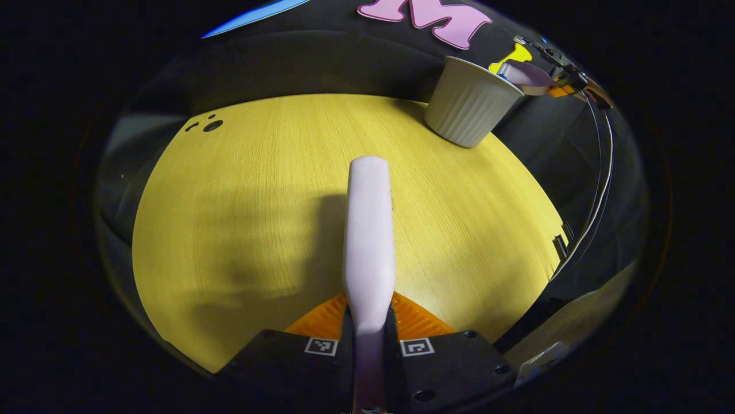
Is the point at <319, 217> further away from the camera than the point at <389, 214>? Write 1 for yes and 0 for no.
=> 1
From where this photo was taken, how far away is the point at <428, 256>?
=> 0.223 m
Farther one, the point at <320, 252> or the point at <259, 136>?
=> The point at <259, 136>
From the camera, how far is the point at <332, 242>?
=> 0.206 m
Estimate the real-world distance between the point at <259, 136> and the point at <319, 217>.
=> 0.219 m
